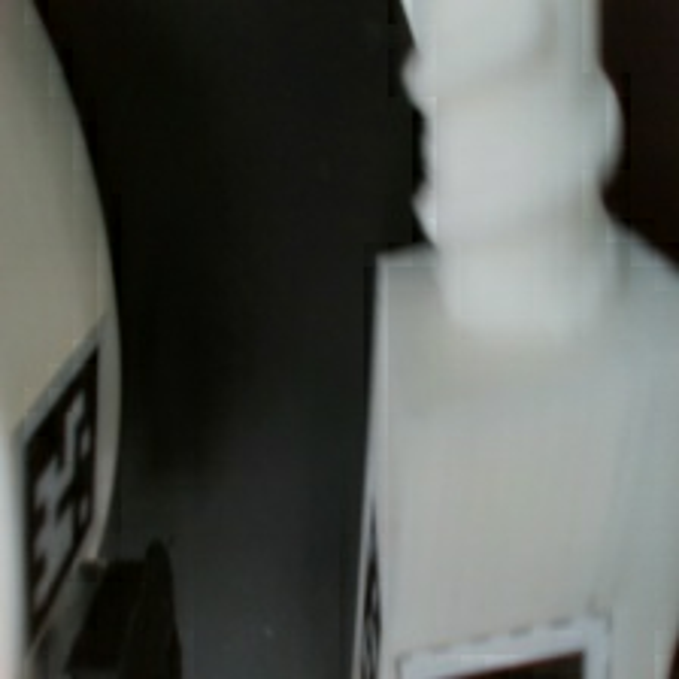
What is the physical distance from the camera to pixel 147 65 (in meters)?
0.090
